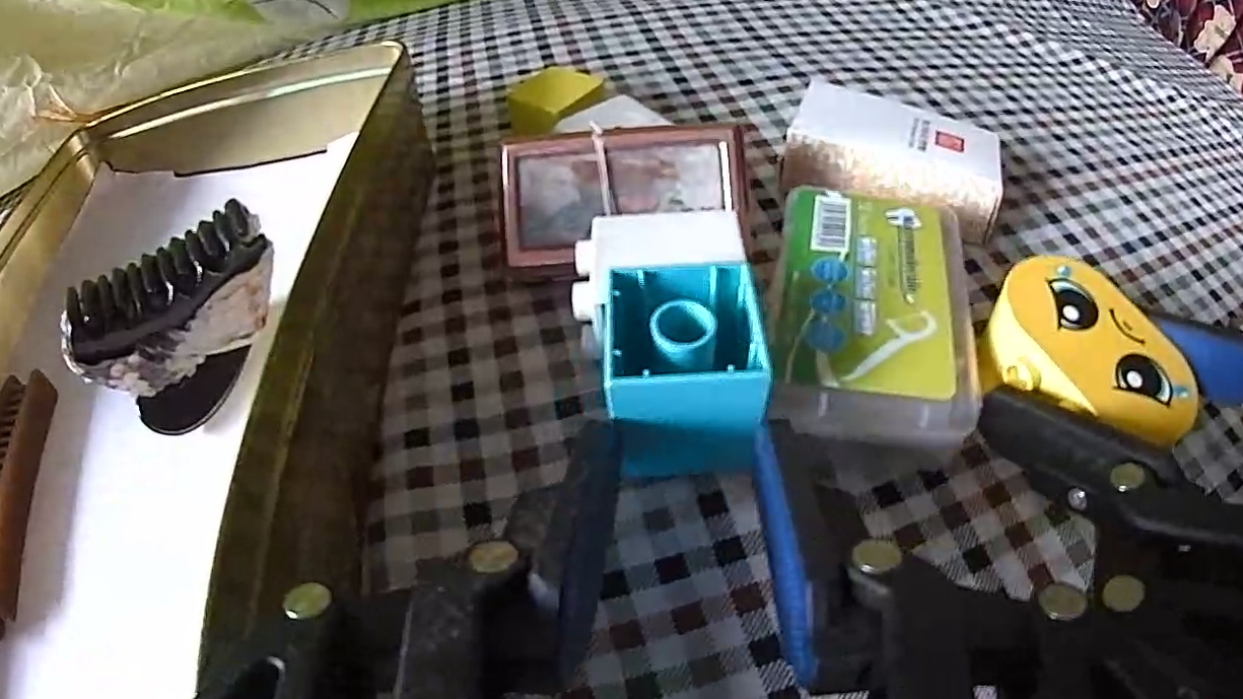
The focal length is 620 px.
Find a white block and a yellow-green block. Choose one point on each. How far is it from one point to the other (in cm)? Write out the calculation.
White block: at (664, 239), depth: about 15.2 cm
Yellow-green block: at (557, 97), depth: about 22.3 cm
Difference in the image plane: about 7.3 cm
Depth difference = 22.3 - 15.2 = 7.1 cm
Distance = sqrt(difference in the image plane^2 + depth difference^2) = sqrt(7.3^2 + 7.1^2) = 10.2 cm
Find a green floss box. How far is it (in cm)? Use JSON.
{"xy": [865, 321], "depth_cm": 14.2}
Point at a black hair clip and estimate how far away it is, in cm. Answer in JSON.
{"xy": [166, 300], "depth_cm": 12.2}
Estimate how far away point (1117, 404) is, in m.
0.11
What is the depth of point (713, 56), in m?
0.29
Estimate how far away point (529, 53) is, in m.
0.30
